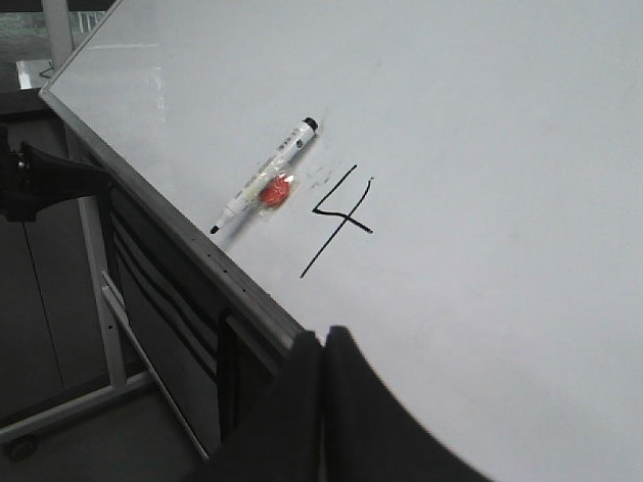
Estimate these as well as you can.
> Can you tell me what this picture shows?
A white board with a black number 4 written on it has a white marker and a small round red object on its surface, with dark gripper parts in view at the edges.
> How far back is the marker at pixel x=263, y=176 relative to point x=570, y=191, as seen by the camera in m? Answer in a sentence.
Compared with point x=570, y=191, the marker at pixel x=263, y=176 is farther from the lens by 0.120 m.
> Who's closer to the camera, point x=512, y=391 or point x=41, y=423? Answer in a sentence.
The nearer to the camera, of point x=512, y=391 and point x=41, y=423, is point x=512, y=391.
> What distance separates point x=405, y=23 from the camera in m? Answer in a sentence.
In this image, the depth of point x=405, y=23 is roughly 0.443 m.
> Please estimate how far the marker at pixel x=263, y=176 lies from point x=405, y=23. [m] Answer in a sentence.
In the real scene, the marker at pixel x=263, y=176 and point x=405, y=23 are separated by 0.187 m, point to point.
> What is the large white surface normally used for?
It is normally used for writing or drawing things that can be wiped off later.
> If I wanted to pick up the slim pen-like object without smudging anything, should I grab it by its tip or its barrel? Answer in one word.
Barrel
